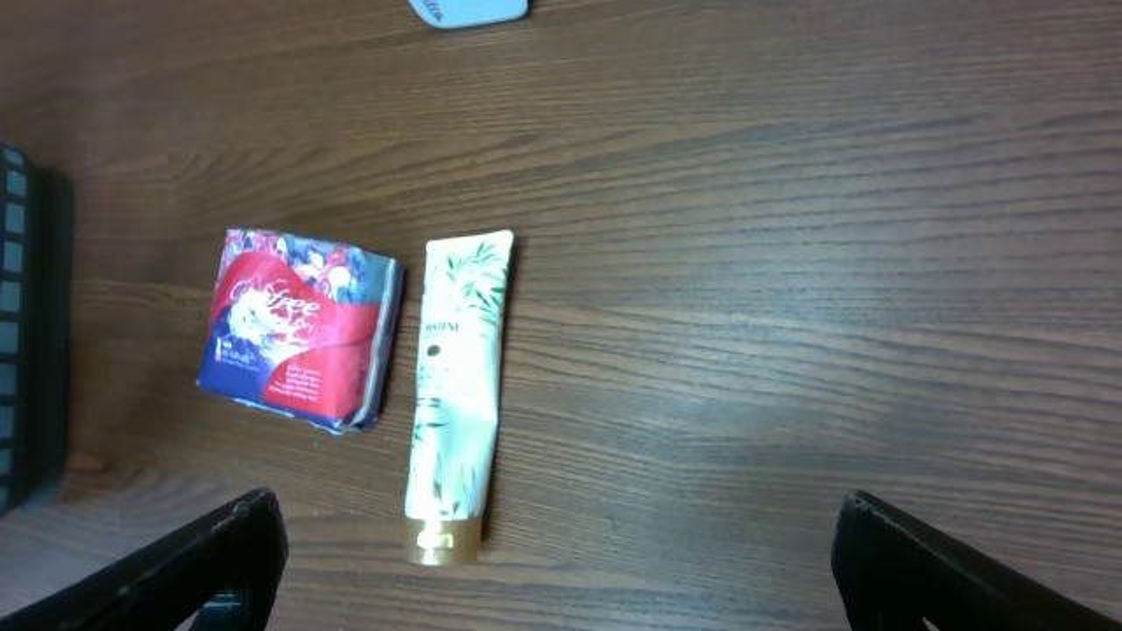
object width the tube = 2.1 inches
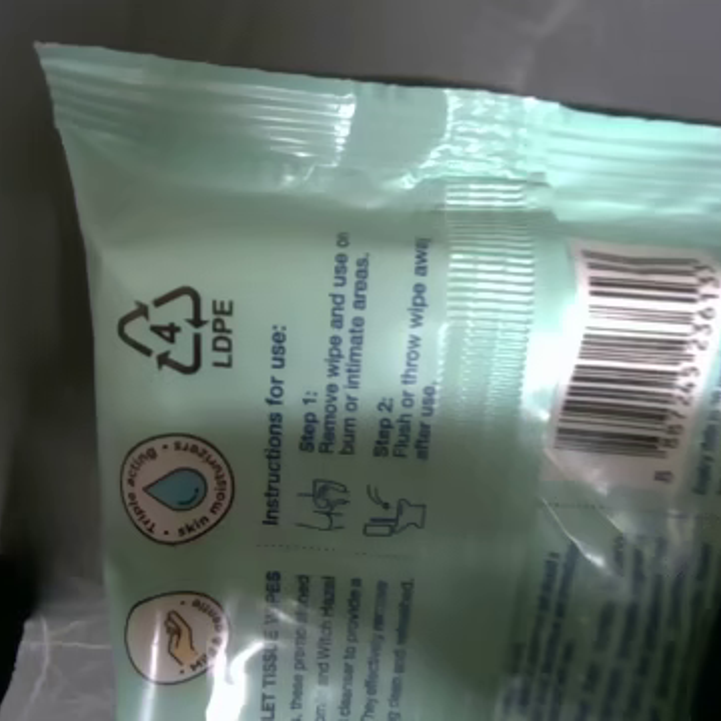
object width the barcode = 0.6 inches
